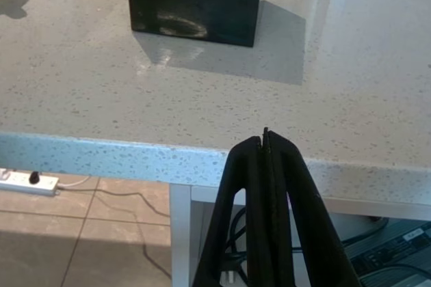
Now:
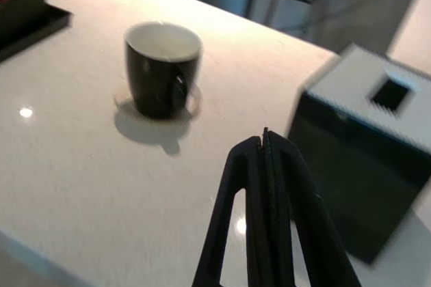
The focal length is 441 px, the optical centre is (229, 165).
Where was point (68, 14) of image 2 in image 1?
out of view
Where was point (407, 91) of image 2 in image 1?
out of view
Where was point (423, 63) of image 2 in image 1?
out of view
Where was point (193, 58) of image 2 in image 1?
out of view
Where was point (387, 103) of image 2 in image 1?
out of view
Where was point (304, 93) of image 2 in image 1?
out of view
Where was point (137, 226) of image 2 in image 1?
[2, 75]
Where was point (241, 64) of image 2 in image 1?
out of view
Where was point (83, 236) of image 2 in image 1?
out of view
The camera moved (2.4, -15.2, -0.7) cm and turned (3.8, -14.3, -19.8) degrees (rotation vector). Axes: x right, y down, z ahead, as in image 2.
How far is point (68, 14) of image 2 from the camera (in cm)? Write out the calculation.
Same point in image 1: out of view, so can't triangulate
Depth ≈ 66.7 cm
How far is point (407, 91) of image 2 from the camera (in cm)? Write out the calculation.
Same point in image 1: out of view, so can't triangulate
Depth ≈ 36.6 cm
